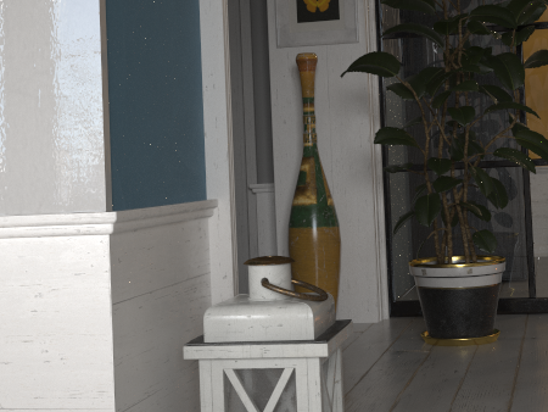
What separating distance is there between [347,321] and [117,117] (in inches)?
26.7

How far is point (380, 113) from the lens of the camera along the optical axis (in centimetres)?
464

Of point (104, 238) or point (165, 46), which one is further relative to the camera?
point (165, 46)

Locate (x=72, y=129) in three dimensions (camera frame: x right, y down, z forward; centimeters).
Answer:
(-36, -14, 197)

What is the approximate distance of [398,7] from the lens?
14.2 ft

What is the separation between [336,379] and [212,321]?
0.33 meters

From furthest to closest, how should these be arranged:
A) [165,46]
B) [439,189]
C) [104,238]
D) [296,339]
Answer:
[439,189], [165,46], [296,339], [104,238]

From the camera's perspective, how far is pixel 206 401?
2.17m

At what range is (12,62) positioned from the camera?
78.7 inches

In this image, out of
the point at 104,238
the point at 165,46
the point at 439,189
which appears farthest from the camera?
the point at 439,189

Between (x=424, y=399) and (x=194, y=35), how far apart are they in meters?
1.25

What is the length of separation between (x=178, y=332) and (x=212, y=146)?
1.47ft

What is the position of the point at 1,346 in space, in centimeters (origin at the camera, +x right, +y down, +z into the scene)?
(-49, 25, 205)

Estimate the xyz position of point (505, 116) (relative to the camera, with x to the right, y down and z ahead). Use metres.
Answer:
(0.99, -0.38, 4.51)

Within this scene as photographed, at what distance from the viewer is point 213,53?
98.7 inches

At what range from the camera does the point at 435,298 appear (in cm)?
386

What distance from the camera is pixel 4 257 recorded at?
6.71ft

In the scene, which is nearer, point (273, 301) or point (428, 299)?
point (273, 301)

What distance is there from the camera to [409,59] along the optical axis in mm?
4611

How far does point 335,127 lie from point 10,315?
2671 millimetres

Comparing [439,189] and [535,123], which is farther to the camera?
[535,123]

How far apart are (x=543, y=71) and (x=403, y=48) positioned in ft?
2.00

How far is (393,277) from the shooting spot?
184 inches
